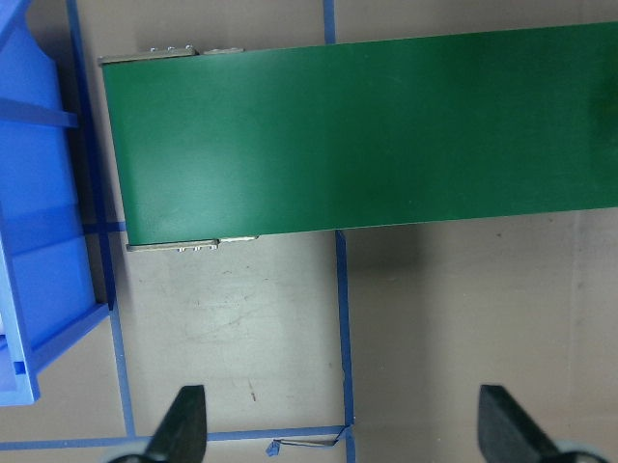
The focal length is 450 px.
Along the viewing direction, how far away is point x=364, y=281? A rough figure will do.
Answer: That's 46 cm.
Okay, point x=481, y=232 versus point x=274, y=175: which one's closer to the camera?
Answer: Point x=274, y=175 is the nearer one.
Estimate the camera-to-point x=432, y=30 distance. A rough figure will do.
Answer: 42 cm, roughly.
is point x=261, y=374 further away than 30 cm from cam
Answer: Yes.
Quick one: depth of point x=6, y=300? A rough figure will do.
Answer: 33 cm.
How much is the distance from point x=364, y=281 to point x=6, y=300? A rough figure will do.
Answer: Approximately 31 cm.
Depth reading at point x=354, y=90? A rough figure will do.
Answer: Close to 37 cm.
